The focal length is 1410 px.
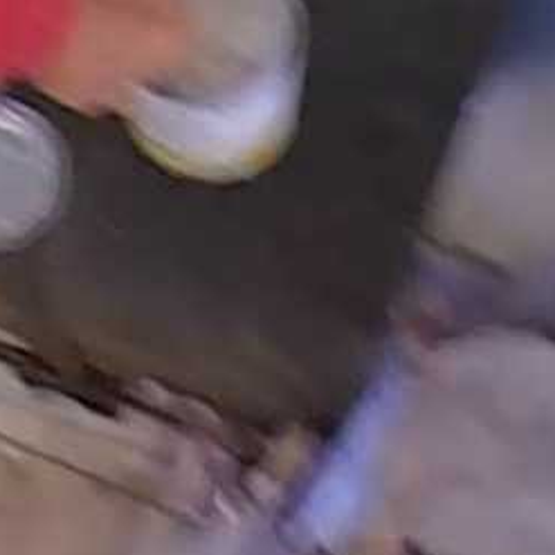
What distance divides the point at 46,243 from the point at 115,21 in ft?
0.736

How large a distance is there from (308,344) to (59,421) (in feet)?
1.305

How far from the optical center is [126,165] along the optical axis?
33.35 inches

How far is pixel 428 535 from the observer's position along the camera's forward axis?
105.3cm

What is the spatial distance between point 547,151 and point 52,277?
0.539 metres

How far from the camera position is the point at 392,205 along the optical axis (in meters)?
0.841

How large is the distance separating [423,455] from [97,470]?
0.275m

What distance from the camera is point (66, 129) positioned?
846 mm

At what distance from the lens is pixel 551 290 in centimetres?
121.1

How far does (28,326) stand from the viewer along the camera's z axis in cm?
104.5

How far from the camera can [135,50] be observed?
673mm

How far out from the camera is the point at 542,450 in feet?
3.511

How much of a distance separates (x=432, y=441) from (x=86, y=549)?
30.2cm

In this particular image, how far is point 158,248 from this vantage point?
0.844 meters

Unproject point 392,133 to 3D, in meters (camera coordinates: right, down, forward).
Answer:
(0.069, -0.087, 0.855)

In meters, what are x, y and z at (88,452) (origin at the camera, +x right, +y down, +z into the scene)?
(-0.155, 0.143, 1.162)

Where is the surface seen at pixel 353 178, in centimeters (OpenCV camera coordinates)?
(4.6, -6.0, 84.8)
